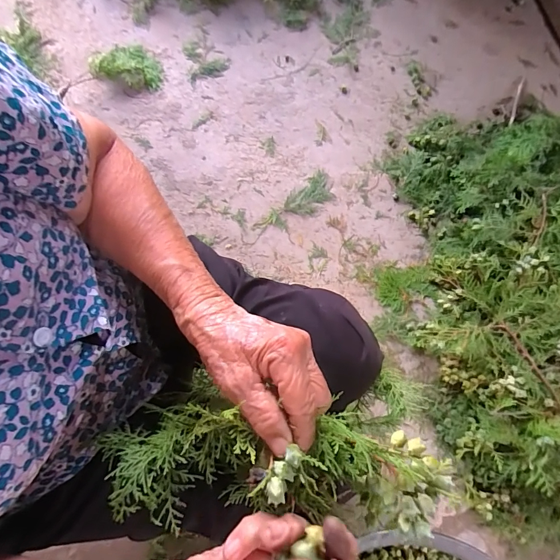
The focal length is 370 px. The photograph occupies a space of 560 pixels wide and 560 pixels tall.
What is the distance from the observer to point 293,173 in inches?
35.89

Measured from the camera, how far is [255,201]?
0.884m

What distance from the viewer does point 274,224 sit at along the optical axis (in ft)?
2.855

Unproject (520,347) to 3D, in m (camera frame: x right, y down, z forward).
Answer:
(0.449, 0.126, 0.698)

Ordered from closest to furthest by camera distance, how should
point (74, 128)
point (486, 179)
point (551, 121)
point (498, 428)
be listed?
point (74, 128) < point (498, 428) < point (486, 179) < point (551, 121)

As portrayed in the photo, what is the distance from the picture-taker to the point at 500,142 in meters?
0.841

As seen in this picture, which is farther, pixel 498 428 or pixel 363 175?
pixel 363 175

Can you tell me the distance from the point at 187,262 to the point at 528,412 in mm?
691

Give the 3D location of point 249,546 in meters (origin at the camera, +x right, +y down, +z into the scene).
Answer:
(-0.018, 0.159, 0.223)

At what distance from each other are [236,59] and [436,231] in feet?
2.267

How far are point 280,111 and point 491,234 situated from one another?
0.588 meters

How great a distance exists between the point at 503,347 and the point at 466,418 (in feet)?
0.512

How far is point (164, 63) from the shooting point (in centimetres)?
98.5

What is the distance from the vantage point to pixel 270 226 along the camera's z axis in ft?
2.847

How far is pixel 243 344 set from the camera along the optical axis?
24.9 cm

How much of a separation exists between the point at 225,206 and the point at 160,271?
1.994 ft

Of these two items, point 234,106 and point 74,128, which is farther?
point 234,106

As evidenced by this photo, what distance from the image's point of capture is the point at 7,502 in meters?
0.246

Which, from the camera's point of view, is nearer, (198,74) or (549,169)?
(549,169)

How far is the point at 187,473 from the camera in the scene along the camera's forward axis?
301 mm

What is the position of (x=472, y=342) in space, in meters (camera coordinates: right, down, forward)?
(0.372, 0.121, 0.722)

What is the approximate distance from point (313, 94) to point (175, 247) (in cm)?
84.2

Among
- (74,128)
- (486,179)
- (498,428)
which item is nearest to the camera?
(74,128)
